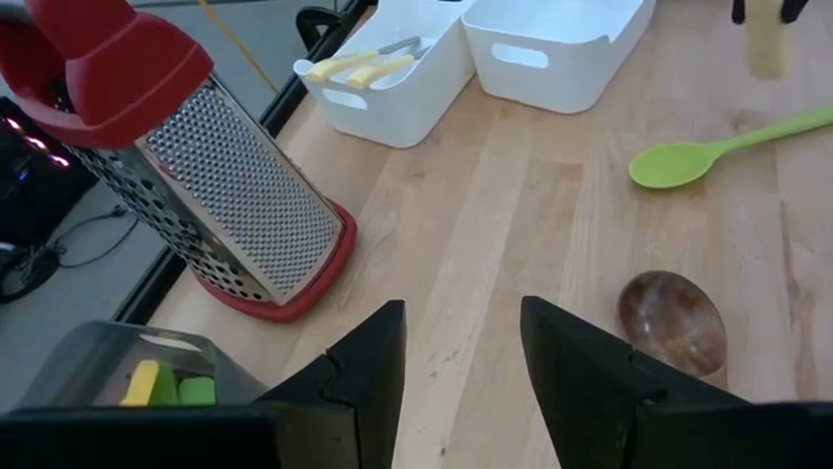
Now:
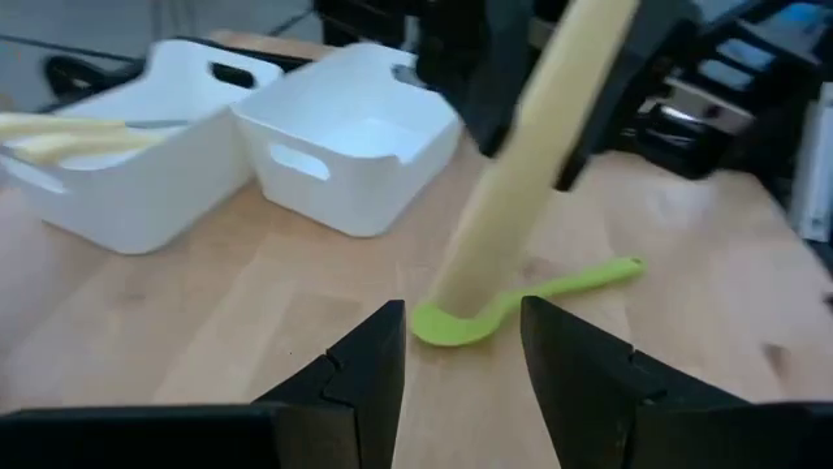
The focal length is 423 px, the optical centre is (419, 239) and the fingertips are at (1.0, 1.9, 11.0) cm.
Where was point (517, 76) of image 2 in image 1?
out of view
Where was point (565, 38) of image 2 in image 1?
out of view
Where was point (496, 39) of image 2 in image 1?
out of view
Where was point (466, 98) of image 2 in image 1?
out of view
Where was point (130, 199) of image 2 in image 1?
[407, 106]
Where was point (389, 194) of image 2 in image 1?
[598, 71]
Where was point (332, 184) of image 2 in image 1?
[549, 71]
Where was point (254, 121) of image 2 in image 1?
[483, 29]
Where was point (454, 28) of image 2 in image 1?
out of view
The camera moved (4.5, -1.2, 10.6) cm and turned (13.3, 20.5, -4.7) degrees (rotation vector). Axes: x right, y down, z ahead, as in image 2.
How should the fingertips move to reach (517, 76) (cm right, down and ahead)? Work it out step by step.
Same point in image 1: out of view, so can't triangulate
Depth by eye: about 10.2 cm
Right of the camera = (x - centre x) * depth / focal length = (517 - 419) * 10.2 / 423 = 2.4 cm
Down from the camera = (y - centre y) * depth / focal length = (76 - 239) * 10.2 / 423 = -3.9 cm
From the fingertips = (right, down, depth) - fingertips = (2.4, -3.9, 10.2) - (1.0, 1.9, 11.0) = (1.4, -5.8, -0.8) cm
Between the fingers? no
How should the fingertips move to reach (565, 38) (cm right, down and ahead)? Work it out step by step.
Same point in image 1: out of view, so can't triangulate
Depth by eye: about 9.1 cm
Right of the camera = (x - centre x) * depth / focal length = (565 - 419) * 9.1 / 423 = 3.1 cm
Down from the camera = (y - centre y) * depth / focal length = (38 - 239) * 9.1 / 423 = -4.3 cm
From the fingertips = (right, down, depth) - fingertips = (3.1, -4.3, 9.1) - (1.0, 1.9, 11.0) = (2.1, -6.2, -1.9) cm
Between the fingers? no
